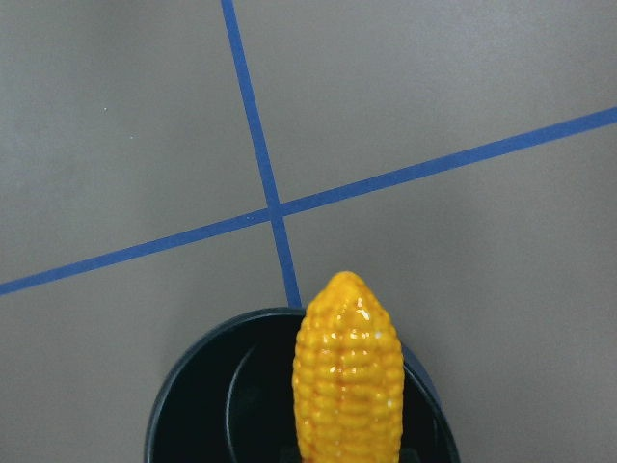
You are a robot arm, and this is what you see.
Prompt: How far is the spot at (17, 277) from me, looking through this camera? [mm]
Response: 401 mm.

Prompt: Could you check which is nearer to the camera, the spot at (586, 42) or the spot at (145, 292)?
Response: The spot at (586, 42).

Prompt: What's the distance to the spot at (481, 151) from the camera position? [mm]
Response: 306 mm.

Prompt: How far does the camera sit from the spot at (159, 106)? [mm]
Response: 379 mm.

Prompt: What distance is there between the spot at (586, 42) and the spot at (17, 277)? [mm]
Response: 490 mm.

